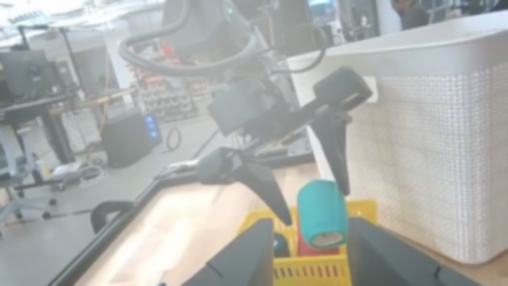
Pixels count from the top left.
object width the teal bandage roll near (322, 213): 4.7 centimeters.
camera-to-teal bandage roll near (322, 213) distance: 34.8 centimeters.
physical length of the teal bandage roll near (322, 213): 6.8 centimeters.
